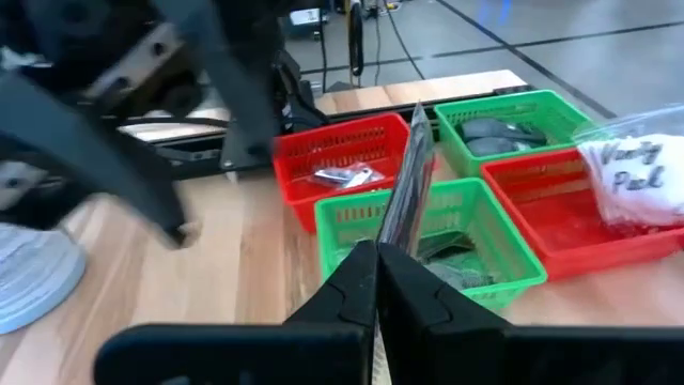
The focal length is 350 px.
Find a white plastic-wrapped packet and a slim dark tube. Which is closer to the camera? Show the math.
White plastic-wrapped packet: pixel (633, 178), depth: about 28.9 cm
Slim dark tube: pixel (408, 193), depth: about 13.7 cm
Compare the depths: 13.7 < 28.9
Closer: slim dark tube
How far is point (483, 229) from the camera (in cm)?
30.7
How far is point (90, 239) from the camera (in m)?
0.372
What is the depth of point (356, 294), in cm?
7.0
